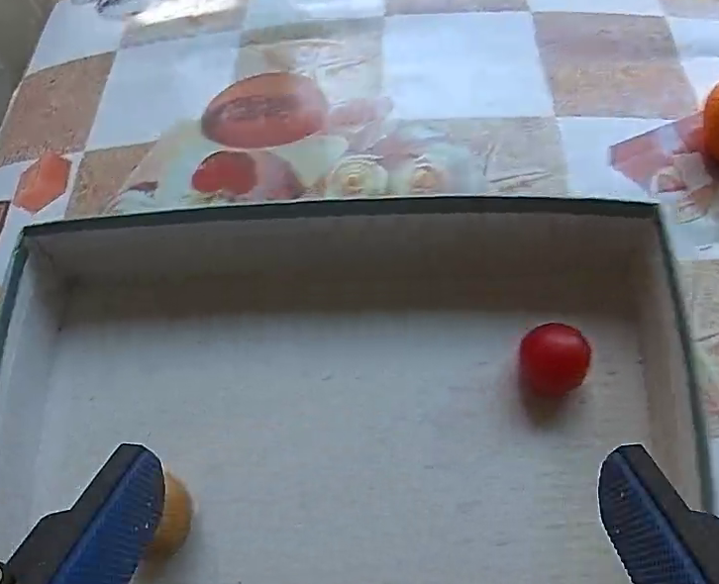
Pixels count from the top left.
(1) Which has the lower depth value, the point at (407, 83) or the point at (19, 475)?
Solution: The point at (19, 475).
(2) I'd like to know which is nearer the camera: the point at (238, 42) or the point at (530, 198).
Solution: The point at (530, 198).
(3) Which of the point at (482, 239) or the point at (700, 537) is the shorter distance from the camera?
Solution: The point at (700, 537).
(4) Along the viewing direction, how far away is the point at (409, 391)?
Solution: 7.2 in.
